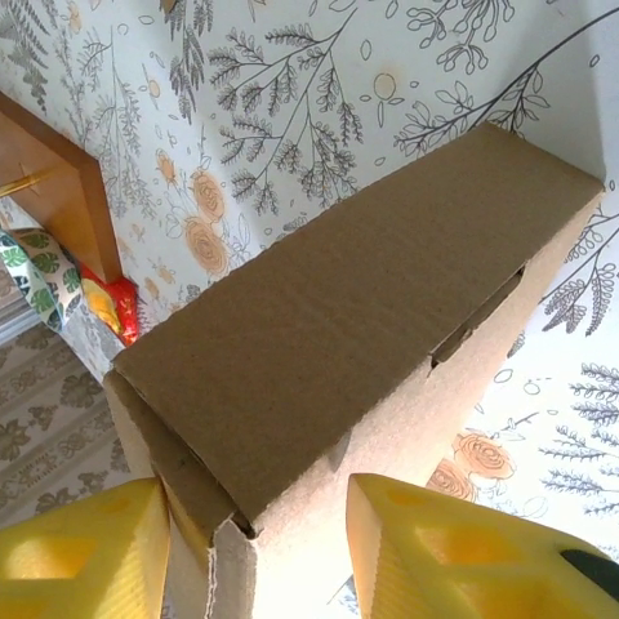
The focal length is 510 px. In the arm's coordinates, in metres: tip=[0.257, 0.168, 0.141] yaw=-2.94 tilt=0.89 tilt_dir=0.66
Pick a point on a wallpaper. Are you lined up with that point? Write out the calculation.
Wallpaper: at (231, 116)
Where the gripper would land if lowered straight down: (260, 500)
Gap right in the image ≈ -0.152 m
Gap up in the image ≈ -0.016 m (measured parallel to the ground, though from here the point appears above the landing spot)
Image right, in the arm's axes = (cos(yaw), sin(yaw)) = (cos(-2.94), sin(-2.94)) = (-0.980, -0.200)
Image up, in the arm's axes = (-sin(yaw), cos(yaw)) = (0.200, -0.980)
Move = gap right × image right + gap up × image up = -0.152 × (-0.980, -0.200) + (-0.016) × (0.200, -0.980) = (0.146, 0.046) m
Target = tip + move = (0.257, 0.168) + (0.146, 0.046) = (0.403, 0.214) m
Length of the move = √(0.146² + 0.046²) = 0.153 m
Lined up (within 0.02 m)? 0.153 ≥ 0.02, so no
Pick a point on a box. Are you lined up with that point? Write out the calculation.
Box: at (343, 353)
Where the gripper would land if lowered straight down: (260, 500)
Gap right in the image ≈ -0.004 m
Gap up in the image ≈ 0.017 m
Image right, in the arm's axes = (cos(yaw), sin(yaw)) = (cos(-2.94), sin(-2.94)) = (-0.980, -0.200)
Image up, in the arm's axes = (-sin(yaw), cos(yaw)) = (0.200, -0.980)
Move = gap right × image right + gap up × image up = -0.004 × (-0.980, -0.200) + 0.017 × (0.200, -0.980) = (0.007, -0.016) m
Target = tip + move = (0.257, 0.168) + (0.007, -0.016) = (0.264, 0.152) m
Length of the move = √(0.007² + (-0.016)²) = 0.017 m
Lined up (within 0.02 m)? 0.017 < 0.02, so yes
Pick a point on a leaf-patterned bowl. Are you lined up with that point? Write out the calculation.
Leaf-patterned bowl: at (39, 265)
Where the gripper would land if lowered straight down: (260, 500)
Gap right in the image ≈ -0.372 m
Gap up in the image ≈ -0.210 m (measured parallel to the ground, though from here the point appears above the landing spot)
Image right, in the arm's axes = (cos(yaw), sin(yaw)) = (cos(-2.94), sin(-2.94)) = (-0.980, -0.200)
Image up, in the arm's axes = (-sin(yaw), cos(yaw)) = (0.200, -0.980)
Move = gap right × image right + gap up × image up = -0.372 × (-0.980, -0.200) + (-0.210) × (0.200, -0.980) = (0.323, 0.280) m
Target = tip + move = (0.257, 0.168) + (0.323, 0.280) = (0.580, 0.448) m
Length of the move = √(0.323² + 0.280²) = 0.427 m
Lined up (within 0.02 m)? 0.427 ≥ 0.02, so no
